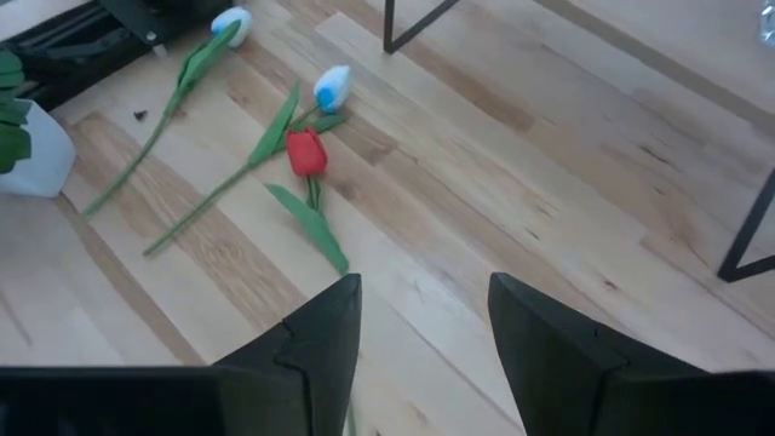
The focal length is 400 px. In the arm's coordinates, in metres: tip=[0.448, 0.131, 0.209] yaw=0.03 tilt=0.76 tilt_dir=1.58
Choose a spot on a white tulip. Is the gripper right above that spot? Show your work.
White tulip: pixel (332, 84)
Spot straight below the gripper: (397, 352)
Offset right in the picture ≈ -0.065 m
Offset up in the picture ≈ 0.252 m
Picture right, in the arm's axes = (cos(yaw), sin(yaw)) = (cos(0.03), sin(0.03)) = (1.000, 0.030)
Picture up, in the arm's axes = (-sin(yaw), cos(yaw)) = (-0.030, 1.000)
Move = offset right * picture right + offset up * picture up = -0.065 * (1.000, 0.030) + 0.252 * (-0.030, 1.000) = (-0.073, 0.250) m
New position = tip + move = (0.448, 0.131) + (-0.073, 0.250) = (0.375, 0.381) m
Distance to move = sqrt((-0.073)^2 + 0.250^2) = 0.260 m
Lined up (within 0.02 m)? 0.260 >= 0.02, so no
